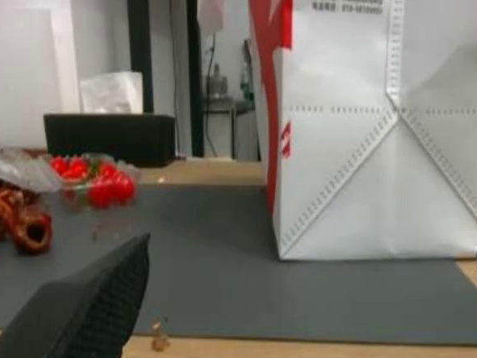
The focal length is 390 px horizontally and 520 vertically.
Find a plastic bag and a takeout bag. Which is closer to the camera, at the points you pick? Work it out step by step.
Plastic bag: pixel (107, 93), depth ≈ 79.6 cm
Takeout bag: pixel (390, 40), depth ≈ 31.3 cm
Compare the depths: 31.3 < 79.6
Closer to the camera: takeout bag
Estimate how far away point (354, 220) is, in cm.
33.3
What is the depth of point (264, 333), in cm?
23.8
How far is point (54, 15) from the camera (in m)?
0.83
